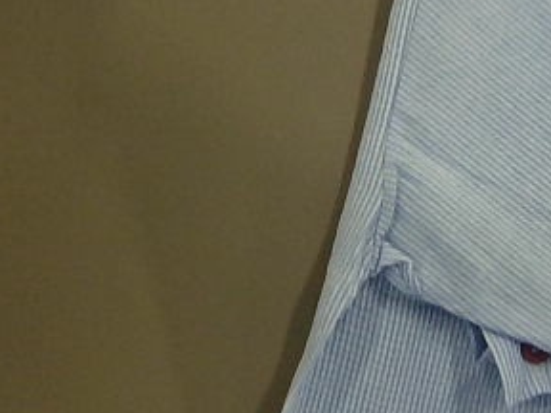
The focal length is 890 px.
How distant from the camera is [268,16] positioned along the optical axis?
0.366 metres

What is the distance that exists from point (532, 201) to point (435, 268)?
0.051 meters

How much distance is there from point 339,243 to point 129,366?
0.098 m

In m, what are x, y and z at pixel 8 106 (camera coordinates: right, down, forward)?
(-0.106, -0.041, 0.365)

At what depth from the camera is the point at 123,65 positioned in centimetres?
36.6

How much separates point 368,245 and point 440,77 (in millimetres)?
77

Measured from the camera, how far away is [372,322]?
1.208 feet

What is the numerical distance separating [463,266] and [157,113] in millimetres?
142

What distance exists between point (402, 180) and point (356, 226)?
0.092 ft

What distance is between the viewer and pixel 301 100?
368mm

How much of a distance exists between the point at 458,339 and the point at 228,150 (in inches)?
4.89

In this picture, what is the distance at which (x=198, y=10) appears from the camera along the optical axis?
1.198 feet

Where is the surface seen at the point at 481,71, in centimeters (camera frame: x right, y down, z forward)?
(8.7, -5.7, 36.7)

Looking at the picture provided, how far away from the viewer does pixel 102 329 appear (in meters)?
0.369

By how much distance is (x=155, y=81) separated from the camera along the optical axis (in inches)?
14.42

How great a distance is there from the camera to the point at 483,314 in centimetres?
37.1

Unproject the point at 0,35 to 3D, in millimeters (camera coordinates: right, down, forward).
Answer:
(-110, -69, 363)

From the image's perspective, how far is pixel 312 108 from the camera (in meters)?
0.369
